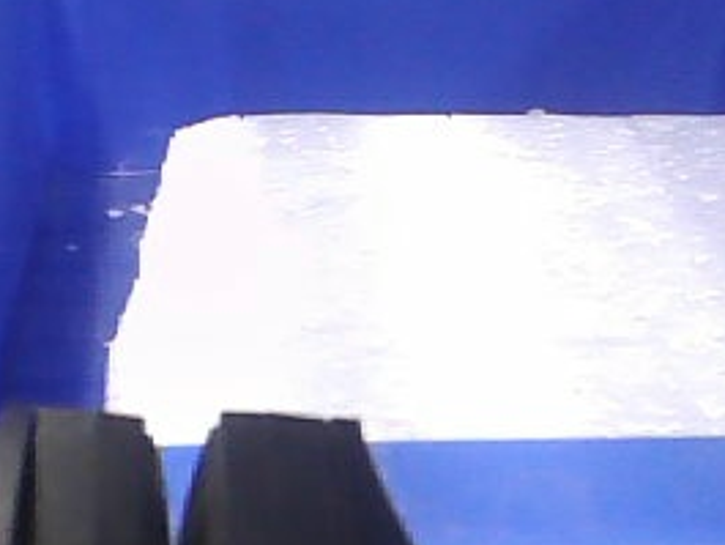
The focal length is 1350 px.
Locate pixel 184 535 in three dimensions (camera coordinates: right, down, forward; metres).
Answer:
(-0.013, 0.020, 0.101)

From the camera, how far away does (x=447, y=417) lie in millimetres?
339

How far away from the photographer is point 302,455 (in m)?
0.105

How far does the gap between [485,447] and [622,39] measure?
481 mm

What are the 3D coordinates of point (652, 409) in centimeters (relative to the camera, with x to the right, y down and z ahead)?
(6.9, 3.3, 34.6)

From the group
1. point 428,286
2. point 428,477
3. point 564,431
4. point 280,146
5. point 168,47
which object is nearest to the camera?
point 428,477

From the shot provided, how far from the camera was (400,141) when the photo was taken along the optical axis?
0.497m

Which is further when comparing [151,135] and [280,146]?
[151,135]

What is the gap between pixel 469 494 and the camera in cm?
17.1

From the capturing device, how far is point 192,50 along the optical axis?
614mm

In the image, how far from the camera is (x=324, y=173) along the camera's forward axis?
1.543 feet

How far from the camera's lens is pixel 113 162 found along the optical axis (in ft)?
2.060

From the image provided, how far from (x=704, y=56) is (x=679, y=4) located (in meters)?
0.028

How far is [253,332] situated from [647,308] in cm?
10.9

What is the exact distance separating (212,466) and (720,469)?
0.094m

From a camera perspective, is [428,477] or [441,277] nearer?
[428,477]

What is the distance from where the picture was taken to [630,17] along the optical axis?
628mm

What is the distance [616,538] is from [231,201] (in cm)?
29.8

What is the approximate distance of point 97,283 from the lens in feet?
1.758

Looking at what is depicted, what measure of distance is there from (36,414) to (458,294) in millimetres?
292

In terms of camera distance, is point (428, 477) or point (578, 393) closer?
point (428, 477)

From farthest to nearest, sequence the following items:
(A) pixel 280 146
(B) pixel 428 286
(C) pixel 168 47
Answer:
(C) pixel 168 47, (A) pixel 280 146, (B) pixel 428 286

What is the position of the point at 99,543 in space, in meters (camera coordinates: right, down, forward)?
(-0.018, 0.019, 0.094)
